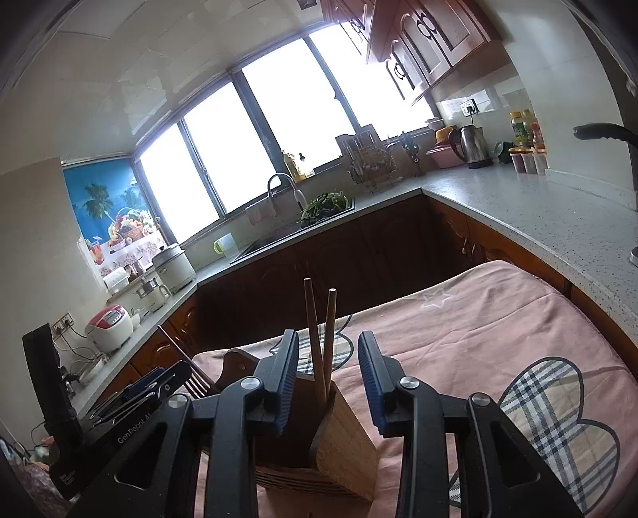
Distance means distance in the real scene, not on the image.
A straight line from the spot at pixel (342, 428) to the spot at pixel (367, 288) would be 1175 mm long.
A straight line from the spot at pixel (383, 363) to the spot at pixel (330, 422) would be 86 mm long.
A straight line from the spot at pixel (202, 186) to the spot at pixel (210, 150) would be 334 mm long.
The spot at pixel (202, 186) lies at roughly 1916 mm from the camera.
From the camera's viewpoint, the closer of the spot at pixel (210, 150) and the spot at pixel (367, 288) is the spot at pixel (367, 288).
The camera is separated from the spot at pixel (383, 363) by 92 mm.
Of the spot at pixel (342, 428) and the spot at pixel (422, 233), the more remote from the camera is the spot at pixel (422, 233).
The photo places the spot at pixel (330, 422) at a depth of 145 mm.
